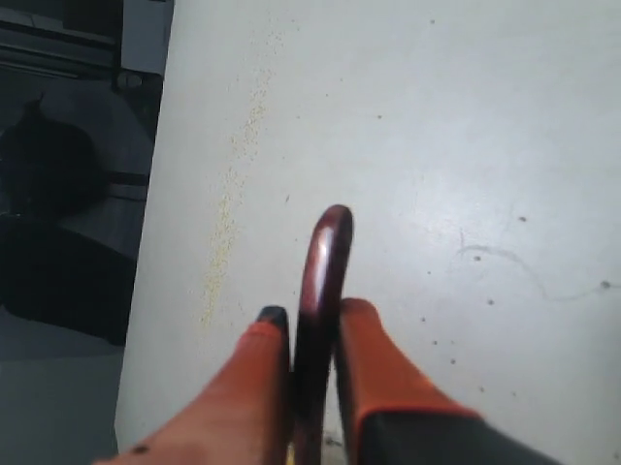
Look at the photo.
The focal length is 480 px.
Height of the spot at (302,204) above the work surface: 0 mm.
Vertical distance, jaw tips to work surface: 67 mm.
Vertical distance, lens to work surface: 127 mm.
